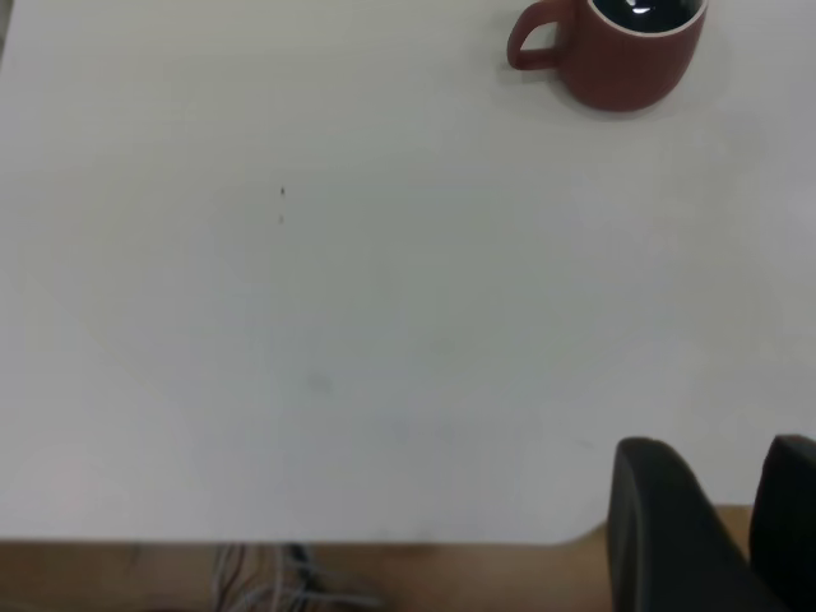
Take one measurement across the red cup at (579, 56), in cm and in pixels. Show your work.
True size ≈ 11.8 cm
Endpoints: (508, 56), (691, 56)
Size in pixels = 691 - 508 = 183 px
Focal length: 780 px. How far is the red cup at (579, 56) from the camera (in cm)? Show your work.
Depth = focal length · true size / size in pixels = 780 · 11.8 / 183 = 50.3 cm
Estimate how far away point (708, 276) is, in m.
0.519
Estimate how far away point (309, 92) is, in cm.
56.3
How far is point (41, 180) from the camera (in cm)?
54.8
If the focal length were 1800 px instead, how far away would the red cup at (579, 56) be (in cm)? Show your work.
Depth = focal length · true size / size in pixels = 1800 · 11.8 / 183 = 116.1 cm
